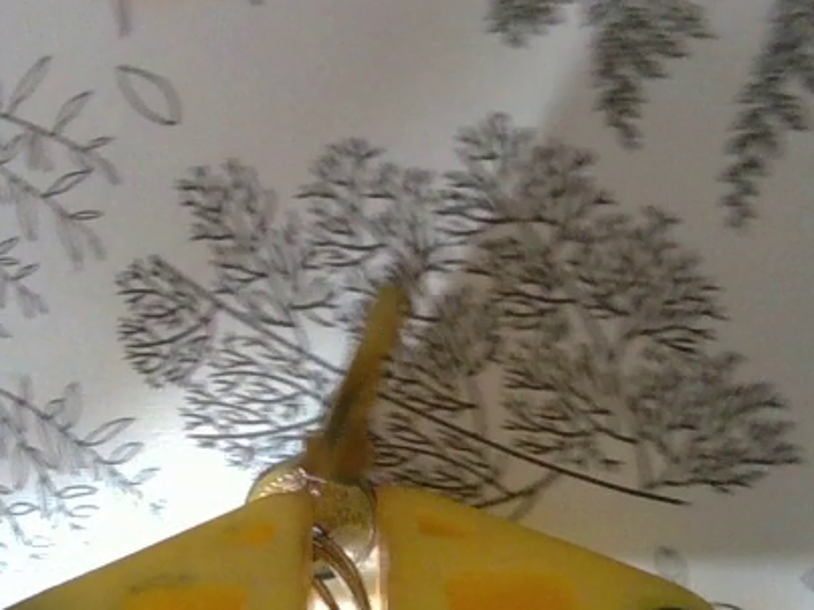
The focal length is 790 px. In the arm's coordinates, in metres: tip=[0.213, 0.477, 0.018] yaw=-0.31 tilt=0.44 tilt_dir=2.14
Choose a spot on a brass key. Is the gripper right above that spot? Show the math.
Brass key: at (362, 364)
Where the gripper would land: (351, 522)
Gap right in the picture ≈ 0.001 m
Gap up in the picture ≈ 0.019 m
Picture right, in the arm's axes = (cos(yaw), sin(yaw)) = (cos(-0.31), sin(-0.31)) = (0.952, -0.305)
Picture up, in the arm's axes = (-sin(yaw), cos(yaw)) = (0.305, 0.952)
Move = gap right × picture right + gap up × picture up = 0.001 × (0.952, -0.305) + 0.019 × (0.305, 0.952) = (0.007, 0.018) m
New position = tip + move = (0.213, 0.477) + (0.007, 0.018) = (0.220, 0.495) m
Length of the move = √(0.007² + 0.018²) = 0.019 m
Lined up (within 0.02 m)? 0.019 < 0.02, so yes
